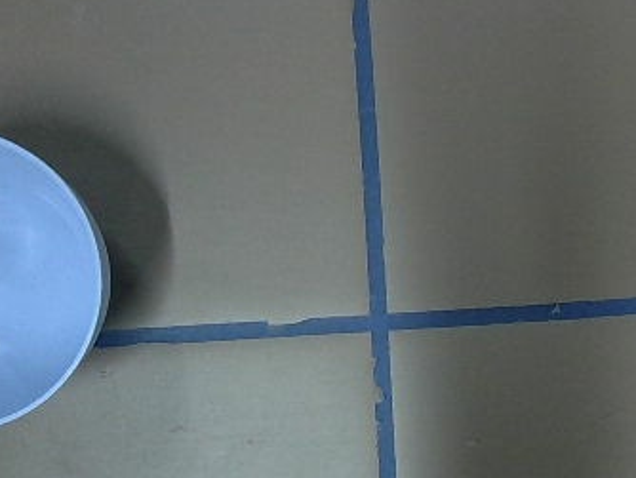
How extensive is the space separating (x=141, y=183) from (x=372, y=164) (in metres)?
0.13

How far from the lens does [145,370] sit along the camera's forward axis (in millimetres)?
518

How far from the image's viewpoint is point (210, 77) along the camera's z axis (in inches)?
20.37

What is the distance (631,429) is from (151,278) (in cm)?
29.1

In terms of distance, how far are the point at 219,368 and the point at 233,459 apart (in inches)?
2.12

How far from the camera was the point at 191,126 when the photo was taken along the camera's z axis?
20.39 inches

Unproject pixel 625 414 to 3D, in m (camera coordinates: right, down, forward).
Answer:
(0.178, 0.102, 0.493)

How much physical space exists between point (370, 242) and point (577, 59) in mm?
158

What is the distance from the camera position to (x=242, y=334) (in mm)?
513

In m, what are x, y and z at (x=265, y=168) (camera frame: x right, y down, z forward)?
(-0.029, -0.040, 0.514)

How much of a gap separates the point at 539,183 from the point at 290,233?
14.6 centimetres

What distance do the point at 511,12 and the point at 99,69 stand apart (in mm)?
235

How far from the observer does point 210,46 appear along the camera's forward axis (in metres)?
0.52

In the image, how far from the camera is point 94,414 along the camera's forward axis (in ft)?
1.71

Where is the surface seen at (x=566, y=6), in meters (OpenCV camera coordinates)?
(0.141, -0.132, 0.499)

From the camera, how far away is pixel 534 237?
0.50 metres

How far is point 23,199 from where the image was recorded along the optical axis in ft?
1.64

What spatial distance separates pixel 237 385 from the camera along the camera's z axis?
1.684ft
